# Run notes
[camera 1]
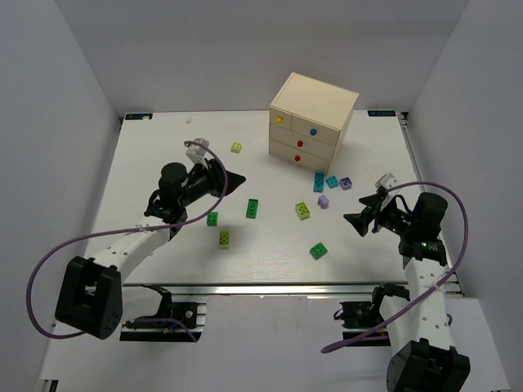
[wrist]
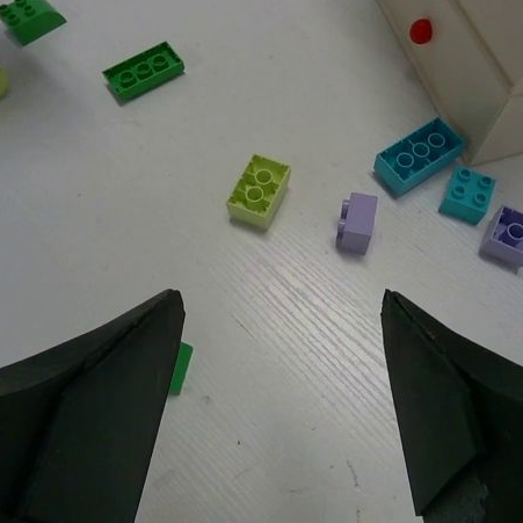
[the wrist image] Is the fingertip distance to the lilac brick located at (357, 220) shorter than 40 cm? Yes.
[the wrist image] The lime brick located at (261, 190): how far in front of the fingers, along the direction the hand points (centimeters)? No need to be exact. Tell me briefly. 16 cm ahead.
